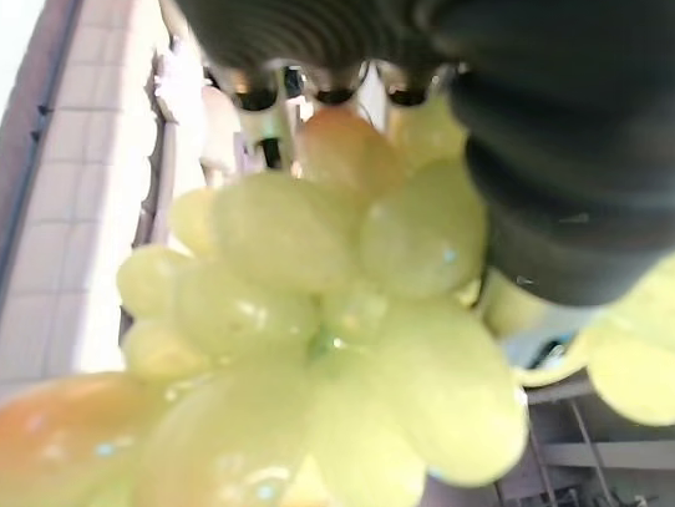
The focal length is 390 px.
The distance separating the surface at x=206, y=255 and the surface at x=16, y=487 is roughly 6 centimeters.
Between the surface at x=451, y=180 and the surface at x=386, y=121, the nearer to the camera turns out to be the surface at x=451, y=180.
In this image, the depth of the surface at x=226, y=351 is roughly 9 centimeters.
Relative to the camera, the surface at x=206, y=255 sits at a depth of 10 centimeters.
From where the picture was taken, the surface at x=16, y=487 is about 8 centimeters away.
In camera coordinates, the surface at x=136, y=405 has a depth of 9 centimeters.
